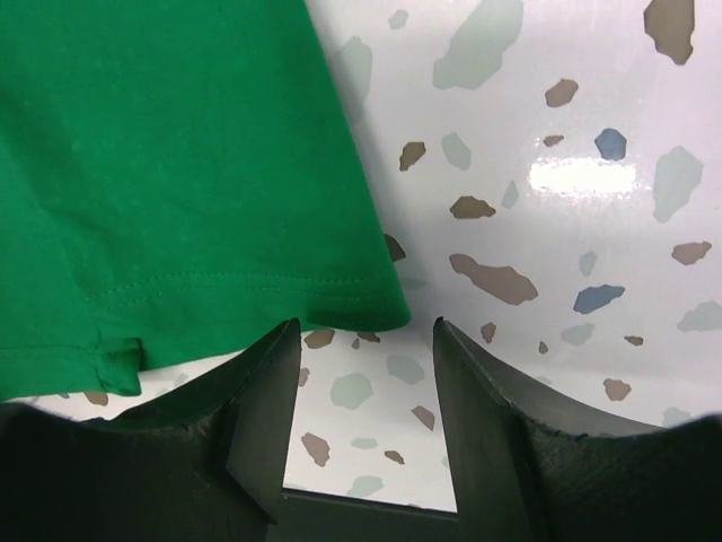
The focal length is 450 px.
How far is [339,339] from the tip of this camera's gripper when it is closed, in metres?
0.024

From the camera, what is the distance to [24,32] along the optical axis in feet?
0.435

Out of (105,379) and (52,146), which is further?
(105,379)

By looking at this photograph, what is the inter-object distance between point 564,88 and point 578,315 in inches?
2.85

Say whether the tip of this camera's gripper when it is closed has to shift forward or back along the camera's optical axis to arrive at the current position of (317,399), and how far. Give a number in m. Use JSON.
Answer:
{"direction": "forward", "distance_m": 0.038}

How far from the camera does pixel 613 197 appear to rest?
129 mm

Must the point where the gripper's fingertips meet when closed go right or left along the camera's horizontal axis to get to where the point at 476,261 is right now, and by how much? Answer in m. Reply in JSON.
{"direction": "right", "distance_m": 0.036}

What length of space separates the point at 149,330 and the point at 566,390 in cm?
16.3

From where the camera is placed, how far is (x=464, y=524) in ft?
0.338

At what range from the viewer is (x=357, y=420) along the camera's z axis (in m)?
0.189

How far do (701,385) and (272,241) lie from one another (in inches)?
6.15

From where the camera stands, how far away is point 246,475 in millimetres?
84

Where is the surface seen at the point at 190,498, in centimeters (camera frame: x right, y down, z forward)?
(-2.5, 3.1, 6.1)

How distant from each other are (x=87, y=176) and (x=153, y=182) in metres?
0.026

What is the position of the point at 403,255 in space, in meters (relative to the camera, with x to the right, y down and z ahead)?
(0.011, -0.007, 0.150)

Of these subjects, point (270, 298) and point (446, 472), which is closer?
point (270, 298)

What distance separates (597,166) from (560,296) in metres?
0.043

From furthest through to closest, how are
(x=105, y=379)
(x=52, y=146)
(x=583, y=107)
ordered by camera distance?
1. (x=105, y=379)
2. (x=52, y=146)
3. (x=583, y=107)

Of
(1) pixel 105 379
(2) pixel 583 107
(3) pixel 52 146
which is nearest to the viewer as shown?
(2) pixel 583 107

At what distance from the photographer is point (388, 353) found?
17.0 centimetres

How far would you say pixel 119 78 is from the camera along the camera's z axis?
135mm

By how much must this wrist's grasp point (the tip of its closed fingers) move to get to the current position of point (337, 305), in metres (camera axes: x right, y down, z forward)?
(-0.010, -0.008, 0.007)

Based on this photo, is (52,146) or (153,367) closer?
(52,146)

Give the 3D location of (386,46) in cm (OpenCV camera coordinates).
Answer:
(0.4, -6.4, 12.2)

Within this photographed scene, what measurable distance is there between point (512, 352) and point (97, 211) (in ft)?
0.517

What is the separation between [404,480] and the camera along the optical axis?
0.200 metres

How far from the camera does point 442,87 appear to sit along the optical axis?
0.406 ft
